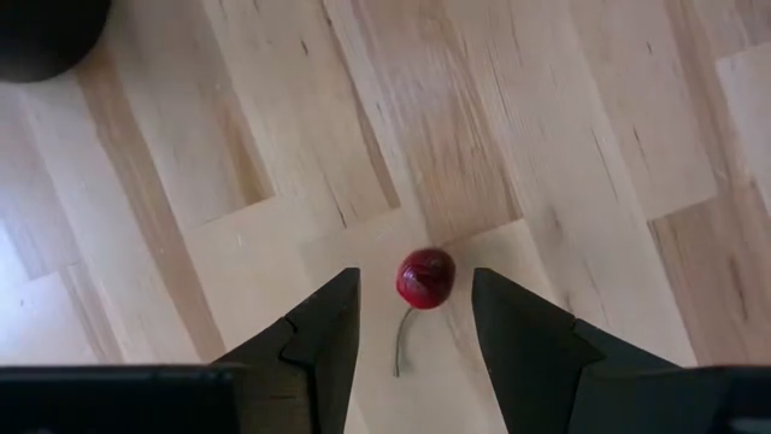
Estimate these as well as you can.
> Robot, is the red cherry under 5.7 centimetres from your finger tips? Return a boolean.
true
